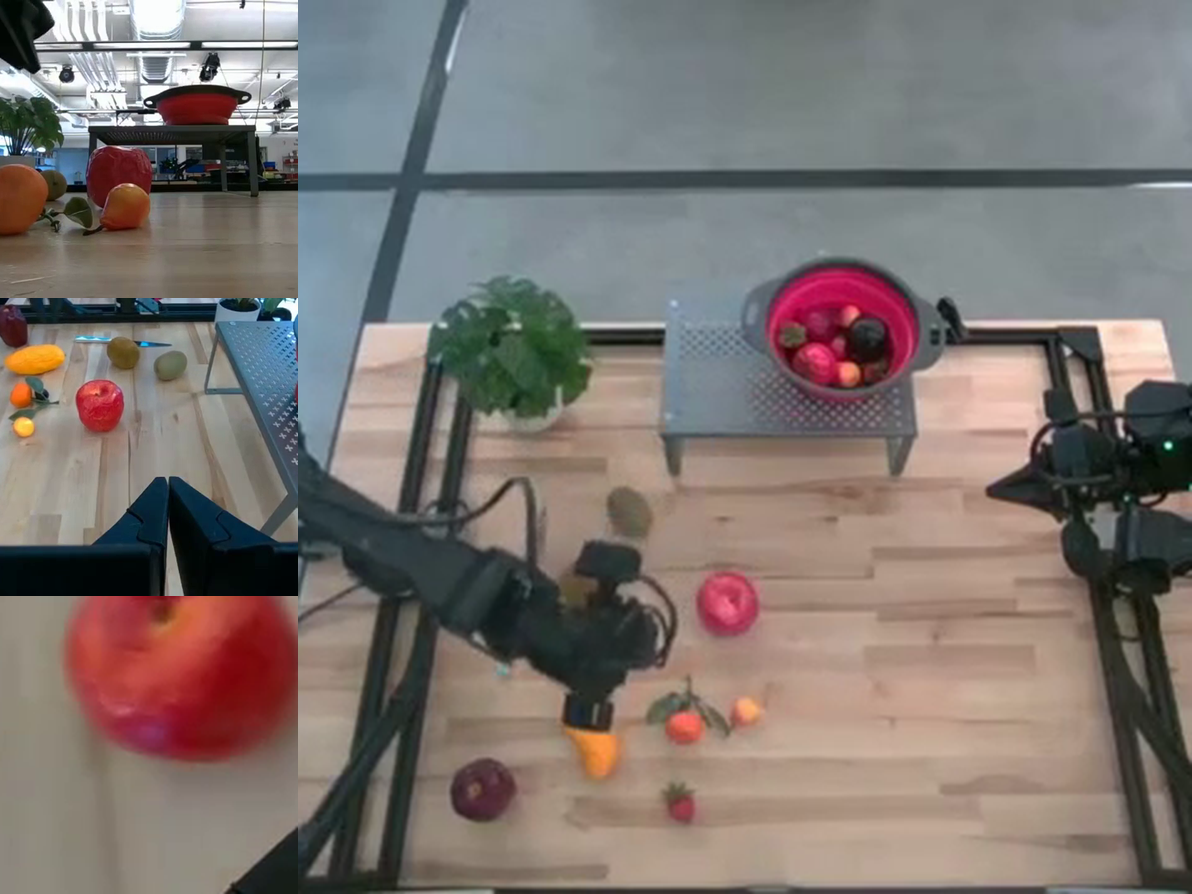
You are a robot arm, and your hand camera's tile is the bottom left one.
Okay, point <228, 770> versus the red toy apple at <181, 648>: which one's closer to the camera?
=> The red toy apple at <181, 648>
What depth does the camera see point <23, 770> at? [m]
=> ~0.310 metres
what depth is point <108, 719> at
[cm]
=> ~21.8 centimetres
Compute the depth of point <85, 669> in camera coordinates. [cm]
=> ~22.2 centimetres
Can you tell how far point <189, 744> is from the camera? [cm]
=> ~21.6 centimetres
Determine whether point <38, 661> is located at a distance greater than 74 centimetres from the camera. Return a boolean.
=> False
